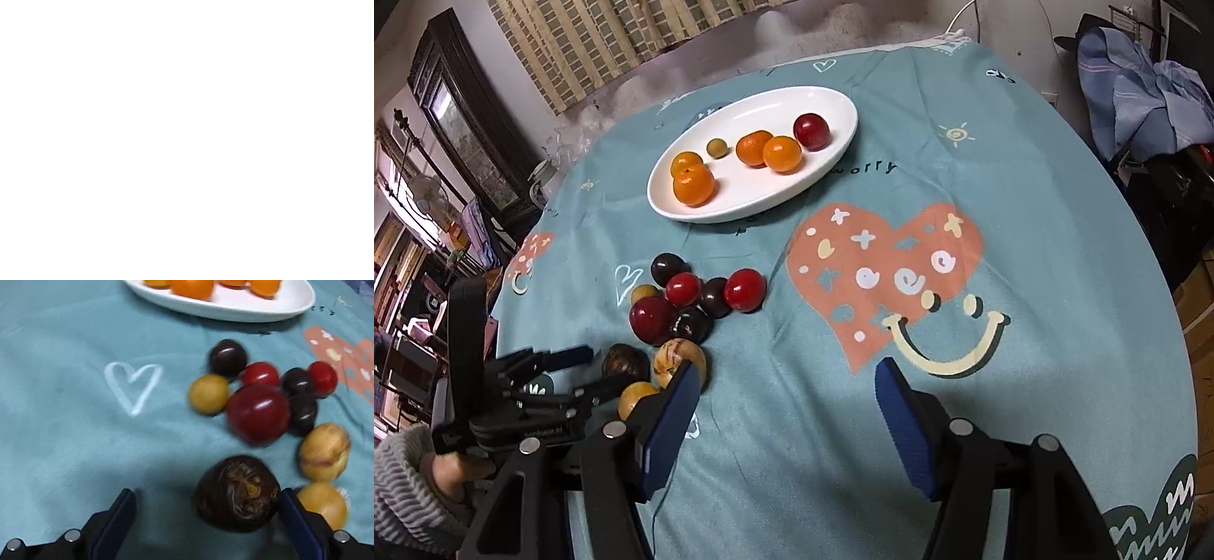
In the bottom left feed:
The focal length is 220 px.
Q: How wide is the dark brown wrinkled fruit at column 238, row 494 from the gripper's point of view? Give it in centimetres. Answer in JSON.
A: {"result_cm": 4}
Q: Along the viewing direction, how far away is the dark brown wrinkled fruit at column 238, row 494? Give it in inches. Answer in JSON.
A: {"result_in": 4}
